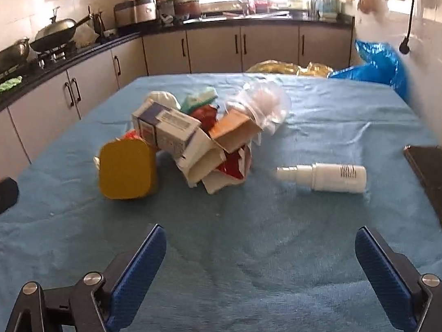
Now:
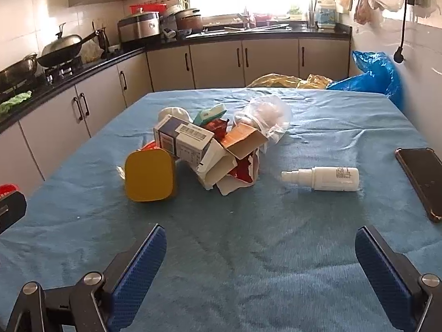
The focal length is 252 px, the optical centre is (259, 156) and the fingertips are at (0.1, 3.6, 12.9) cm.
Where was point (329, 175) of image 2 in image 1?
[332, 173]
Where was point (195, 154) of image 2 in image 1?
[177, 146]
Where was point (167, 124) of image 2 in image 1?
[148, 111]
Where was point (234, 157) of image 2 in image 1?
[222, 150]
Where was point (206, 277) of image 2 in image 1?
[184, 293]
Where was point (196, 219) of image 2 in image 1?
[177, 221]
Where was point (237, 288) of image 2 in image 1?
[220, 309]
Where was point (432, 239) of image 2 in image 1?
out of view
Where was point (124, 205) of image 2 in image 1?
[99, 202]
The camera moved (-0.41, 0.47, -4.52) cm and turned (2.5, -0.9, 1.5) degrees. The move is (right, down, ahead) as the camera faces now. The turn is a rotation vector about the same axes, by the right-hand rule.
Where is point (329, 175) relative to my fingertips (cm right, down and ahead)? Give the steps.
In image 1: (332, 173)
Lens distortion: small
With the camera's turn undone = (332, 173) rotated by (-2.5, 0.9, -1.5) degrees = (337, 182)
Disparity in x = 337 - 329 = 8 px, too small to triangulate
Estimated depth ≈ 30.4 cm
Right of the camera ≈ 8.8 cm
Down from the camera ≈ 2.3 cm
From the fingertips = (right, down, depth) - fingertips = (8.8, 2.3, 30.4) - (0.1, 3.6, 12.9) = (8.7, -1.3, 17.5) cm
Would closing now pinch that exact spot? no
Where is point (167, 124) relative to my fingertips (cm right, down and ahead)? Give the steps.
In image 1: (148, 111)
Lens distortion: too large to triangulate
Estimated depth ≈ 32.1 cm
Right of the camera ≈ -12.4 cm
Down from the camera ≈ -4.3 cm
From the fingertips = (right, down, depth) - fingertips = (-12.4, -4.3, 32.1) - (0.1, 3.6, 12.9) = (-12.5, -7.9, 19.2) cm
Would closing now pinch that exact spot? no
